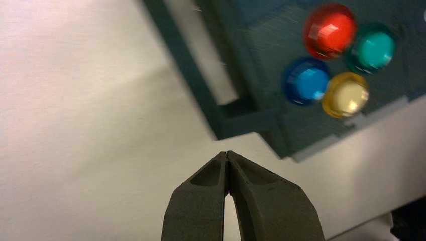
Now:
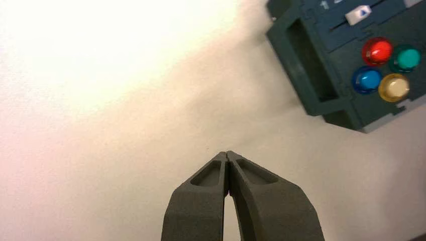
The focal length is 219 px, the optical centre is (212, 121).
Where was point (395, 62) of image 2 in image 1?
moved
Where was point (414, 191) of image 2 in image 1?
[392, 176]
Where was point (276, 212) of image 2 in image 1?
on the gripper
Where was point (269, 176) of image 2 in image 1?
on the gripper
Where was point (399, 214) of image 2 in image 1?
[370, 199]
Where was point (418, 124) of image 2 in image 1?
[421, 102]
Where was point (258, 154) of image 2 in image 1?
hidden
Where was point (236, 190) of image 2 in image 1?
on the gripper
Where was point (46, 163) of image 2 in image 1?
out of view
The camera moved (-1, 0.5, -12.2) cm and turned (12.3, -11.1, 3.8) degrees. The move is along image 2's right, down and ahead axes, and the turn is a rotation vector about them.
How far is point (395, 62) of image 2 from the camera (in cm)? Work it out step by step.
In image 1: it moved, so can't triangulate
Depth by eye ≈ 24.5 cm
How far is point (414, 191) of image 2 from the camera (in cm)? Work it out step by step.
In image 1: (392, 176)
Lens distortion: small
Without the rotation = (392, 176) rotated by (-12.3, 11.1, -3.8) degrees = (507, 231)
Disparity in x = 507 − 414 = 93 px
Pixels from centre = 507 − 212 = 295 px
Depth = (focal length × move right − pixels from centre × move ahead) ÷ disparity = (219 × (-1) − 295 × (-12.2)) ÷ 93 = (-219 − (-3599)) ÷ 93 = 3380 ÷ 93 = 36.3 cm
